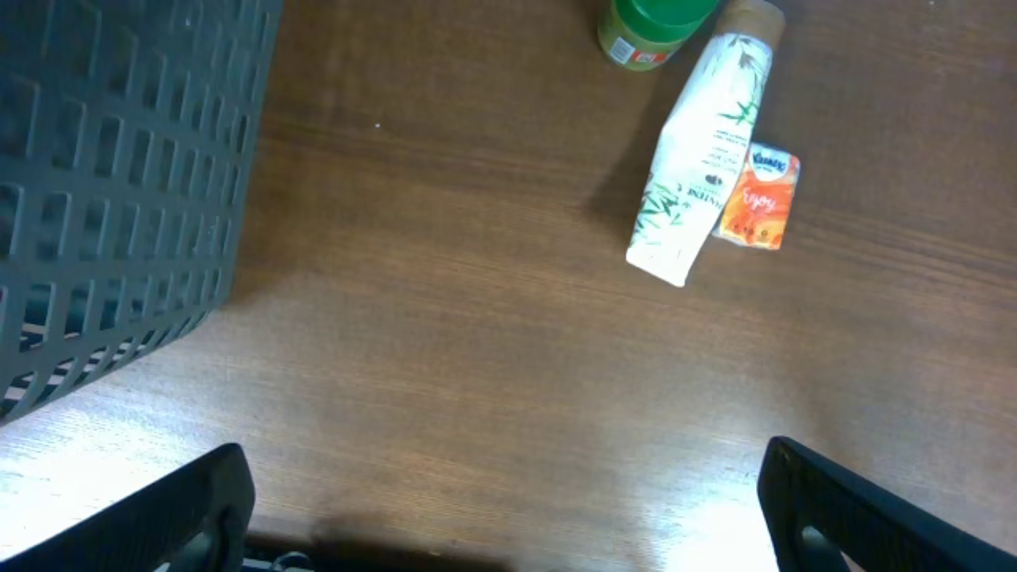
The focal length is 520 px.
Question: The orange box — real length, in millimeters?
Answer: about 79 mm

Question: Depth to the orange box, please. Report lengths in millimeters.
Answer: about 400 mm

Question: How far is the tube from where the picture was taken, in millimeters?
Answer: about 385 mm

